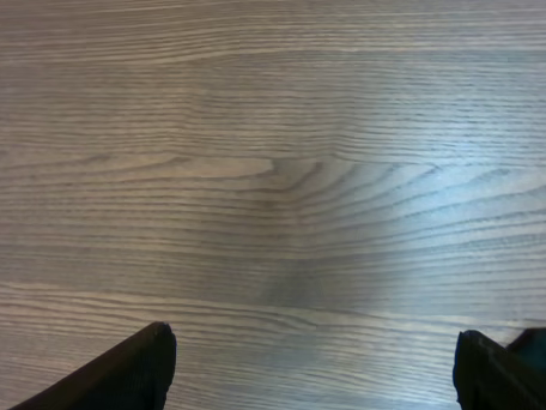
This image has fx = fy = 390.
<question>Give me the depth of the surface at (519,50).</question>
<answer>It's 277 millimetres away.</answer>
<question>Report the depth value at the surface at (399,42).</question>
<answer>Around 298 millimetres.</answer>
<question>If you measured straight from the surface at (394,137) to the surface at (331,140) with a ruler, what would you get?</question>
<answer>Estimated: 51 millimetres.</answer>
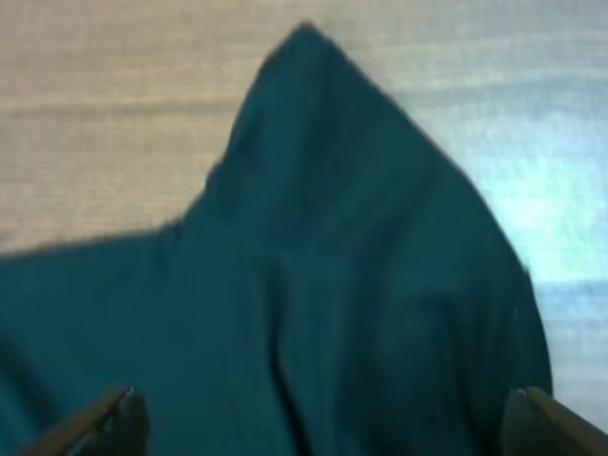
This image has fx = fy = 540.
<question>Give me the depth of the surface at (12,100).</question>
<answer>It's 396 millimetres away.</answer>
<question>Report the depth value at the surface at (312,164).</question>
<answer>Around 294 millimetres.</answer>
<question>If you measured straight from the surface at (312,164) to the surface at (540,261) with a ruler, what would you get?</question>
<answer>Estimated: 128 millimetres.</answer>
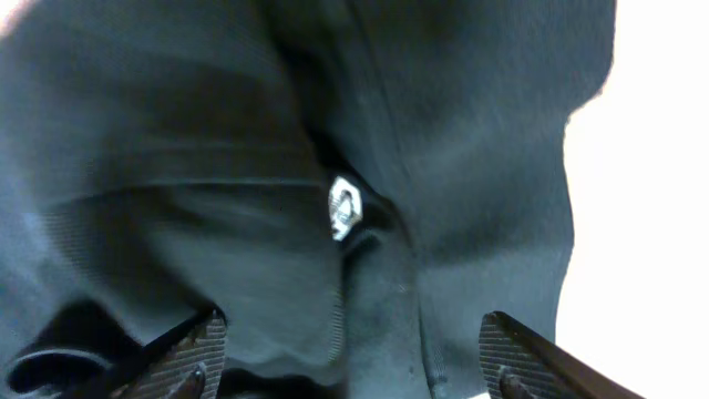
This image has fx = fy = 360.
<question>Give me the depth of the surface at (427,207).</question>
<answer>It's 123 millimetres away.</answer>
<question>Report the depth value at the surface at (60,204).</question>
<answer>Around 92 millimetres.</answer>
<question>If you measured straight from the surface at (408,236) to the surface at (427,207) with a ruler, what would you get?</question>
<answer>Estimated: 12 millimetres.</answer>
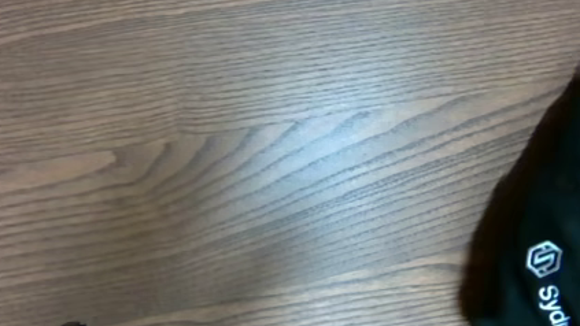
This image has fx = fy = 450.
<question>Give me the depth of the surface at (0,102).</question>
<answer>It's 318 millimetres away.</answer>
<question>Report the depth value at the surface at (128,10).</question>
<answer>Around 327 millimetres.</answer>
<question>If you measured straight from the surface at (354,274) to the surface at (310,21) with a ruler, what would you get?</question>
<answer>Estimated: 192 millimetres.</answer>
